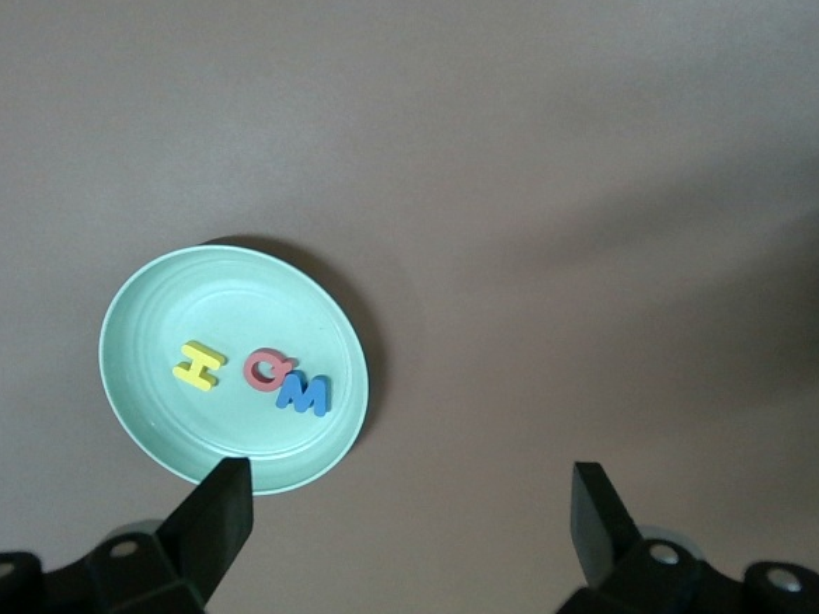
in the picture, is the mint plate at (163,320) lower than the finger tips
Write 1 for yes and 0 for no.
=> 0
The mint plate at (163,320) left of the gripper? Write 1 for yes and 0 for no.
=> 1
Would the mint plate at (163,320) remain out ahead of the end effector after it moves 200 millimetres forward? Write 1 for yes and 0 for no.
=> 1
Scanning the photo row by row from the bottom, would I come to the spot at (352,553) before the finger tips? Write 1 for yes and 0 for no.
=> 1
